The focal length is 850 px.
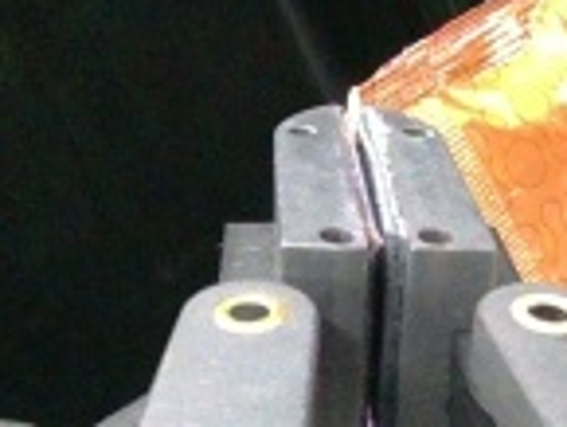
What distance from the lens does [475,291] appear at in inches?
3.27

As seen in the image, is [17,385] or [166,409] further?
[17,385]

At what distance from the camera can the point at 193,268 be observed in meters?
1.270

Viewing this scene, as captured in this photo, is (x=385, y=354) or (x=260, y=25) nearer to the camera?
(x=385, y=354)

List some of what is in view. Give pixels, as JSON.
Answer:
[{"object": "orange packet", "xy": [533, 139]}]

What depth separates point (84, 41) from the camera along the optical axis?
1129 mm

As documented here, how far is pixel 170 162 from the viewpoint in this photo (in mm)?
1226

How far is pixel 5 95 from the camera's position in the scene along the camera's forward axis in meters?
1.079

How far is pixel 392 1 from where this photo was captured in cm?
141.7

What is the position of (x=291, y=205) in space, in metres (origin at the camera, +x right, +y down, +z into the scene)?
(0.001, -0.001, 0.090)

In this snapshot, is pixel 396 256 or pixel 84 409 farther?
pixel 84 409

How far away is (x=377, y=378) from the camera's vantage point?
0.300 feet

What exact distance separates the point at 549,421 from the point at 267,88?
125.9cm

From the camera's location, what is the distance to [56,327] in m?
1.159

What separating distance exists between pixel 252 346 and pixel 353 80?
1347 mm

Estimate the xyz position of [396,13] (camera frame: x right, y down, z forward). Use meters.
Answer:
(0.192, -0.341, 1.427)

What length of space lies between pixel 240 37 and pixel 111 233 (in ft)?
1.145

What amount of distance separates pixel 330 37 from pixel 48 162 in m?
0.501
